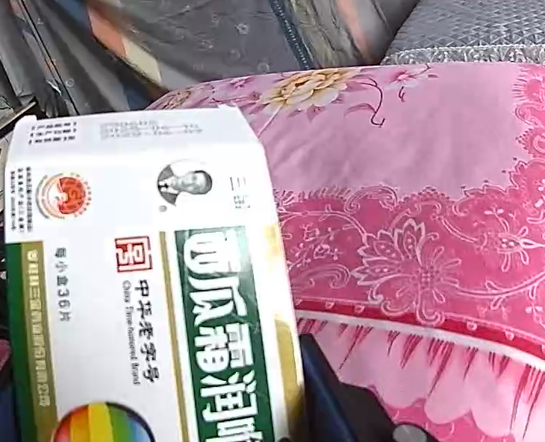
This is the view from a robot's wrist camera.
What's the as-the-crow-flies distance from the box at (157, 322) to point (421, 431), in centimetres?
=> 6.0cm.
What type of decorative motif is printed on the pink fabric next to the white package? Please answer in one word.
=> Flowers
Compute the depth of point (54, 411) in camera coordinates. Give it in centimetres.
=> 8.3cm.
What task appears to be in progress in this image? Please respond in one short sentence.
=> A box with Chinese lettering appears to be held up to the camera by a gripper.
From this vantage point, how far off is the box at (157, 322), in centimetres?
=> 9.6cm.
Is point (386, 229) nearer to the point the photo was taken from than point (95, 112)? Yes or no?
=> Yes.
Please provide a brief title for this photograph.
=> Medicine Box and Pink Floral Fabric
